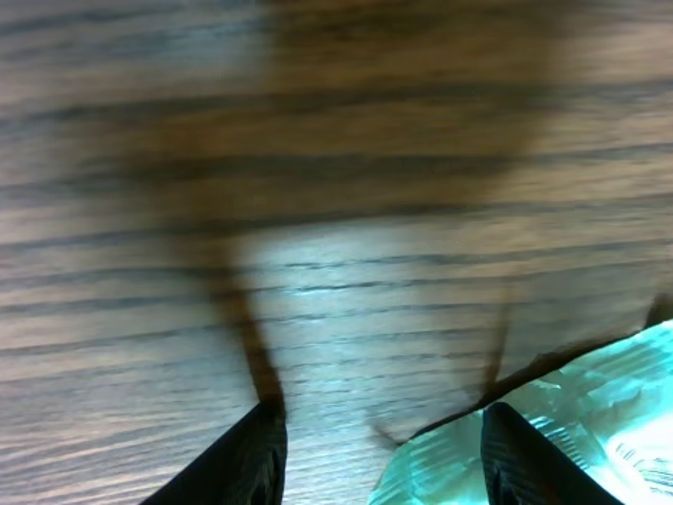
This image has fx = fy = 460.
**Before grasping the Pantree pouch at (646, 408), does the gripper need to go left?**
no

